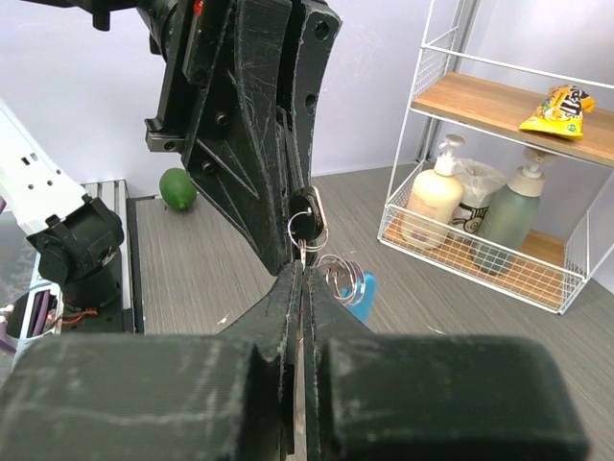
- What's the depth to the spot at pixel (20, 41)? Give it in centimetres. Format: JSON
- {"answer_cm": 55.4}
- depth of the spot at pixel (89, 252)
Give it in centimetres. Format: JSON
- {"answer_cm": 41.6}
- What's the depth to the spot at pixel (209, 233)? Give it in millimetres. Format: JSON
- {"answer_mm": 638}
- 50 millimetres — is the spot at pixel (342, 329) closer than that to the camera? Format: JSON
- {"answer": false}
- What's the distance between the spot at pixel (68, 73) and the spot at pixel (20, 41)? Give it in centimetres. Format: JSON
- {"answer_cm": 6.7}
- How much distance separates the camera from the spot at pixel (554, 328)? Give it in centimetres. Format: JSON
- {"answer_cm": 53.3}
